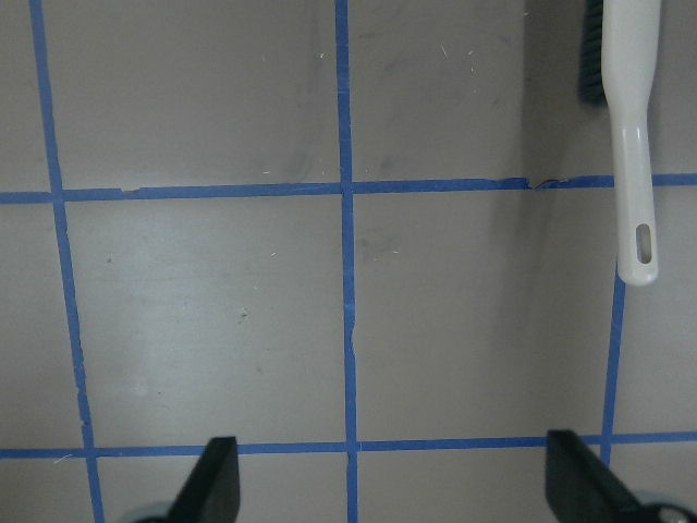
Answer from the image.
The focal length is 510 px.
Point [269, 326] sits 45.2 cm from the camera.
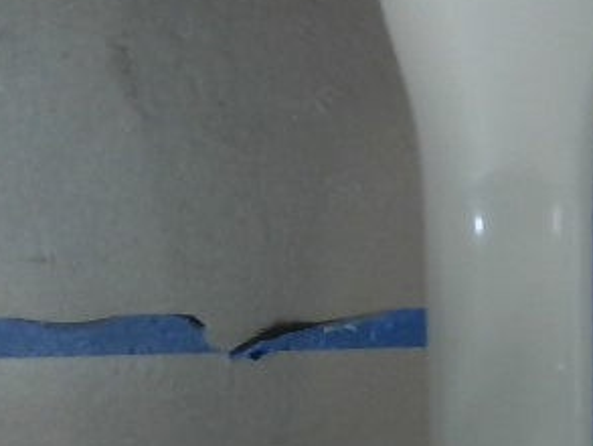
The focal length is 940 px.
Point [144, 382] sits 21.6 cm from the camera.
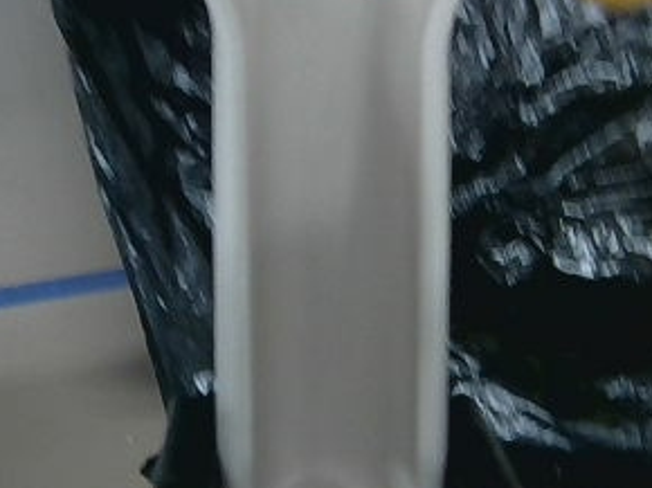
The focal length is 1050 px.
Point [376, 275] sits 14.9 cm from the camera.
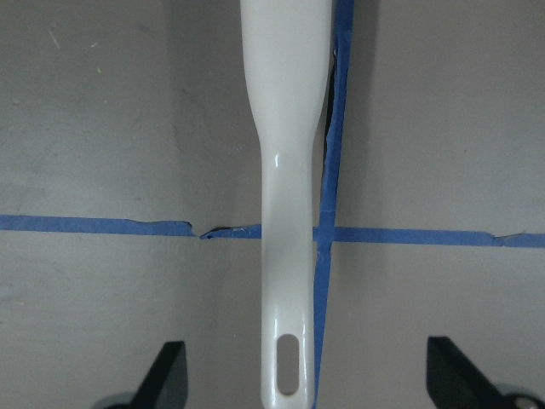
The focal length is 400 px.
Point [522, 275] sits 26.3 cm from the camera.
